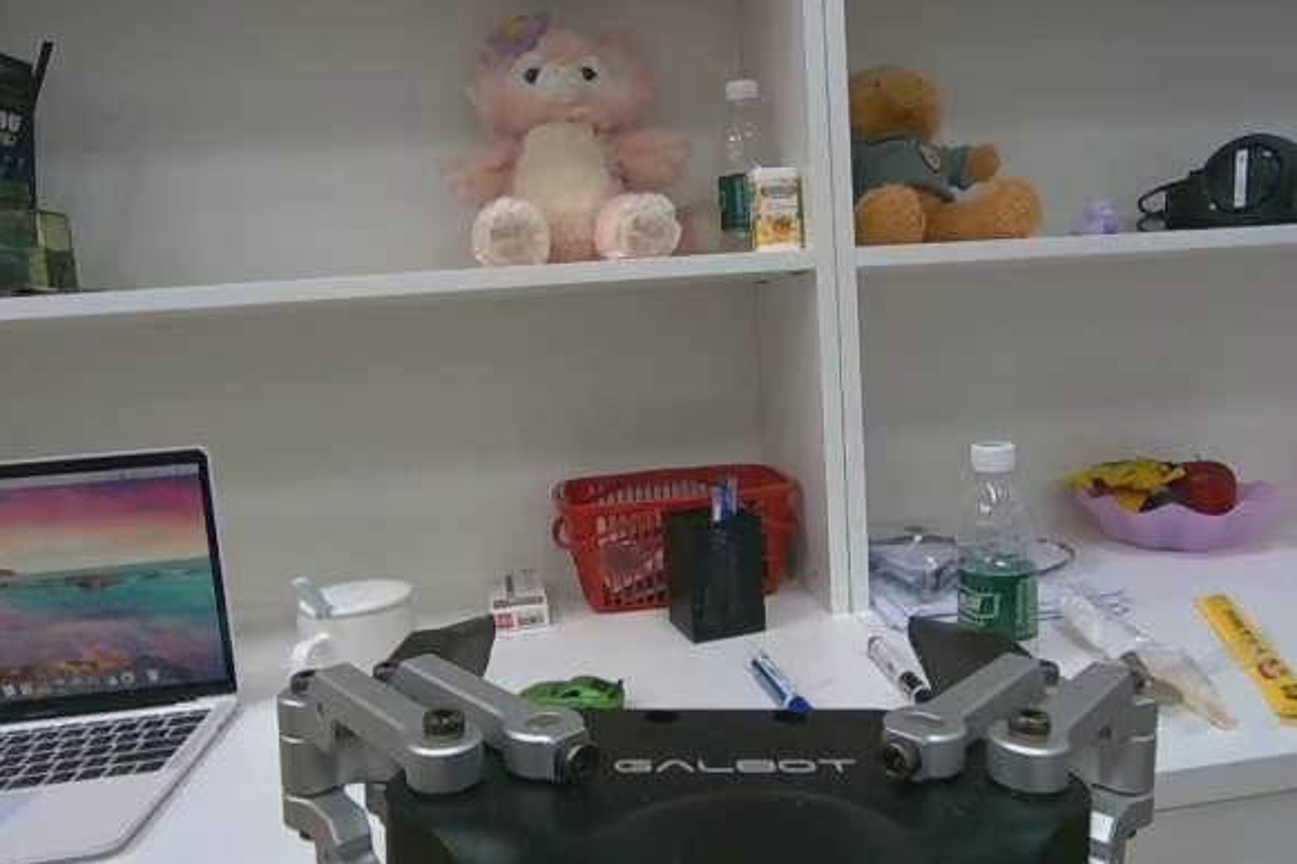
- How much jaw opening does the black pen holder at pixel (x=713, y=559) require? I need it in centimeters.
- Something like 8.9 cm.
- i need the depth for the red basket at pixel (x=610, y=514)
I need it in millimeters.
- It's roughly 856 mm from the lens.
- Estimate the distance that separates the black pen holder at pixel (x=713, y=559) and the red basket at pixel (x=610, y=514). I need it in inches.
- ~4.9 in
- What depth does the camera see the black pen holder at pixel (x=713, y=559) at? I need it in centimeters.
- I'd estimate 78.4 cm.
